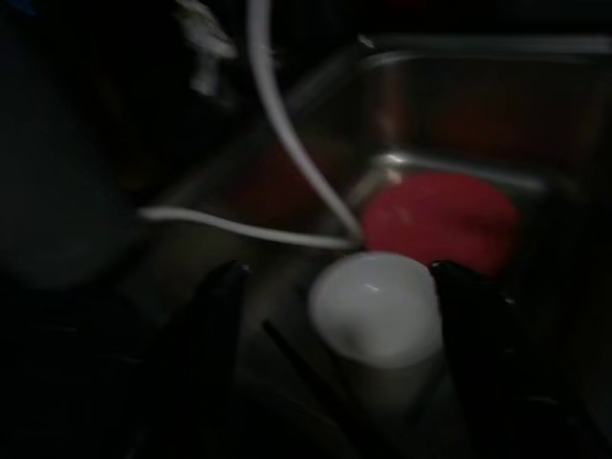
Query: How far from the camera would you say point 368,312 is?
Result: 43.4 cm
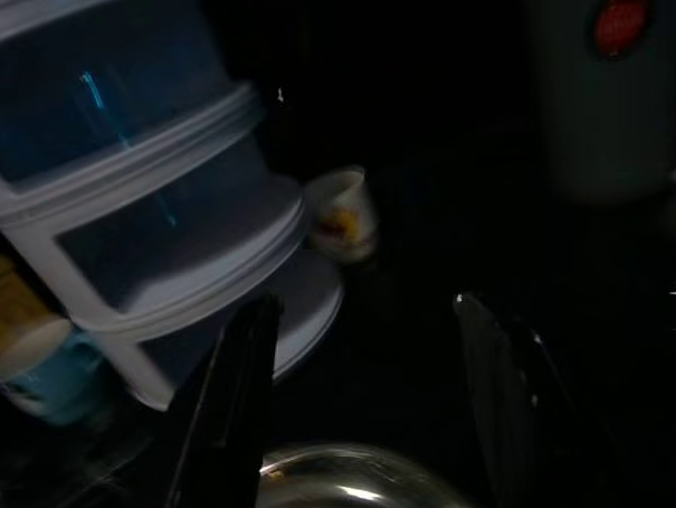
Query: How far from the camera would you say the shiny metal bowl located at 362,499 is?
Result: 22.3 cm
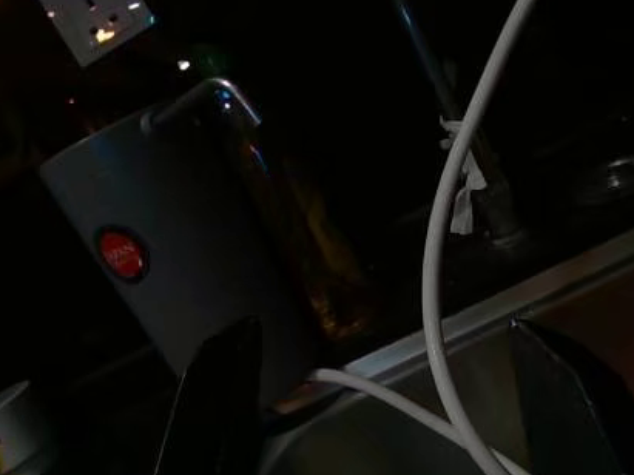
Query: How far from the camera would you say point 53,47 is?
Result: 56.5 cm
